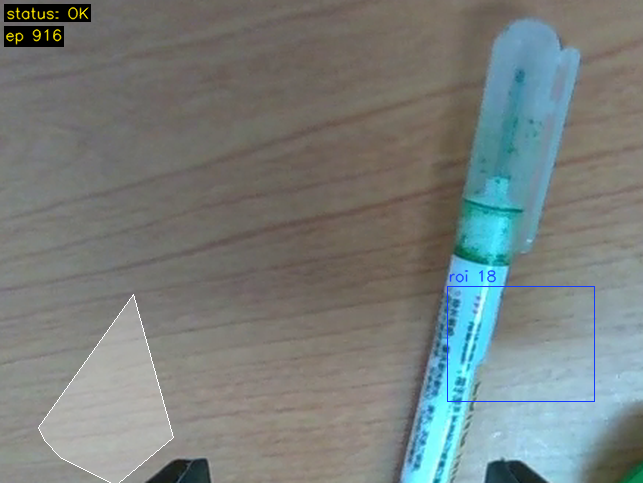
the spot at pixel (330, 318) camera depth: 13.0 centimeters
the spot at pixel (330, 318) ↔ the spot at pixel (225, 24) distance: 6.7 centimeters
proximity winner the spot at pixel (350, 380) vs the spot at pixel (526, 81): the spot at pixel (526, 81)
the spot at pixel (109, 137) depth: 13.5 centimeters
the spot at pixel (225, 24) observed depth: 12.4 centimeters
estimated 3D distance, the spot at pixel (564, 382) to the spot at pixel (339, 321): 5.1 centimeters
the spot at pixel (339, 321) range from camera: 13.0 centimeters
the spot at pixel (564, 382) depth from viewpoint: 12.0 centimeters
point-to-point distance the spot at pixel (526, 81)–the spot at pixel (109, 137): 9.1 centimeters
